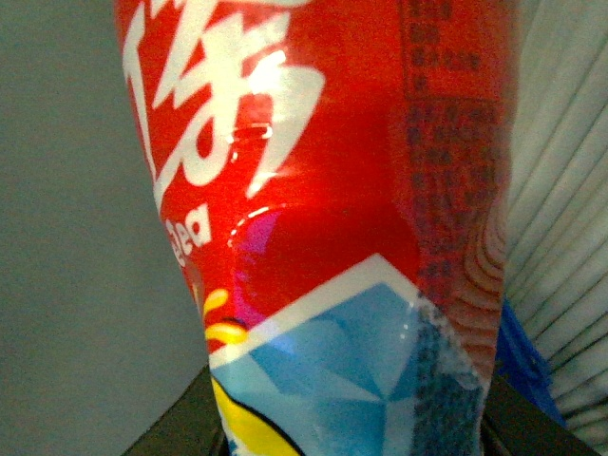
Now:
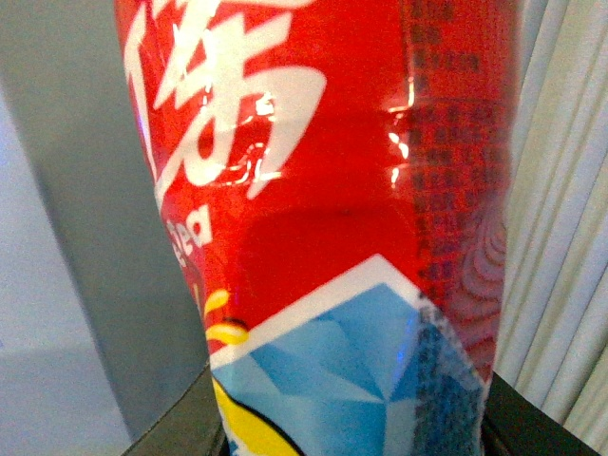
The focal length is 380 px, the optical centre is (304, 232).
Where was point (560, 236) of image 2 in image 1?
out of view
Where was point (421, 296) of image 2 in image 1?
moved
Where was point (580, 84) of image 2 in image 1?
out of view
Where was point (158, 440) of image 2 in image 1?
on the gripper
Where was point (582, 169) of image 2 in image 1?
out of view
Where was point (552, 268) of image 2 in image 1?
out of view
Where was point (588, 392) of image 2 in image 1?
out of view
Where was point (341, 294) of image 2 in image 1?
moved
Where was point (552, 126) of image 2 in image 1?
out of view
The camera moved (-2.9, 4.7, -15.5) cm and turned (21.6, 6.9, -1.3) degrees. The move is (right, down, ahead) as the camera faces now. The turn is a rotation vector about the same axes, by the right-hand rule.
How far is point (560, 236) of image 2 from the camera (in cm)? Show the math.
In image 1: out of view, so can't triangulate
Depth: about 43.7 cm
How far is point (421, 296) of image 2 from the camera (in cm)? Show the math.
In image 1: it moved, so can't triangulate
Depth: about 6.0 cm
